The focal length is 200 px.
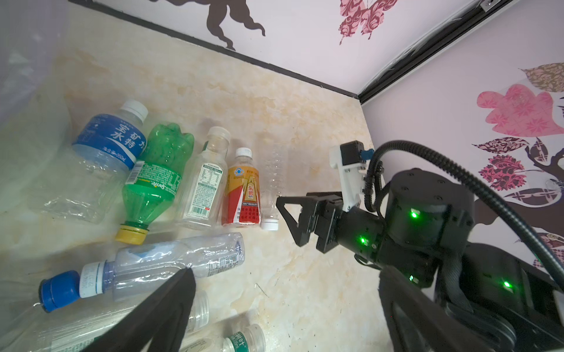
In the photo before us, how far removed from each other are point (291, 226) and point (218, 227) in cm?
13.5

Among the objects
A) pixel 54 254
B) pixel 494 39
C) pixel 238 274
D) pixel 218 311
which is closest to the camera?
pixel 54 254

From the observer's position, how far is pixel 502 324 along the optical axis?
16.5 centimetres

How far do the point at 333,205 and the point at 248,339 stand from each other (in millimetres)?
218

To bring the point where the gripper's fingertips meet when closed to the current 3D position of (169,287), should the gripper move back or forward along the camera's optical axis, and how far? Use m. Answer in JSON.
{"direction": "back", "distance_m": 0.017}

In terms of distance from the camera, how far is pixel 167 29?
415 mm

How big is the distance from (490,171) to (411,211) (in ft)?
1.800

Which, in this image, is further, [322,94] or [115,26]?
[322,94]

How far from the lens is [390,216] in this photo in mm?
211

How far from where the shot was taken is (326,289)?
421mm

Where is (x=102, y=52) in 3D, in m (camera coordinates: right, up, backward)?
(-0.299, 0.175, -0.321)

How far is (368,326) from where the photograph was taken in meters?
0.453

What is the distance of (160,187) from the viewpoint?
0.257 metres

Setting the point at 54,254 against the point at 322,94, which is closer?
the point at 54,254

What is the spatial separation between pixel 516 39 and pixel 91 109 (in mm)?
913

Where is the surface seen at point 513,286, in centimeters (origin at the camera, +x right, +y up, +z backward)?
(20.5, -10.1, -17.7)

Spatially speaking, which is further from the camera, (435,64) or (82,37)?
(435,64)

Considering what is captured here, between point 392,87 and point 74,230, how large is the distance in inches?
35.36

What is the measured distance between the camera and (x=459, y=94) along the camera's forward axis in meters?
0.579

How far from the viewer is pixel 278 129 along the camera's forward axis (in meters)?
0.485

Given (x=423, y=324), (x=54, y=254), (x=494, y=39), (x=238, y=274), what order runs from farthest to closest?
(x=494, y=39)
(x=238, y=274)
(x=54, y=254)
(x=423, y=324)

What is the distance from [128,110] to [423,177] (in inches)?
15.05

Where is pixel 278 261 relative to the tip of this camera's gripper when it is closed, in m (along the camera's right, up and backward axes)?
(-0.013, -0.119, -0.285)

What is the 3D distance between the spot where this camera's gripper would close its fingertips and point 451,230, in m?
0.177

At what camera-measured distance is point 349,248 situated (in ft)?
0.880

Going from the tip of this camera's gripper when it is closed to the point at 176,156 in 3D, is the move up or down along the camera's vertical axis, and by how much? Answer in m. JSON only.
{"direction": "up", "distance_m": 0.066}

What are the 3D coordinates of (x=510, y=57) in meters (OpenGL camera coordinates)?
(0.572, 0.261, -0.497)
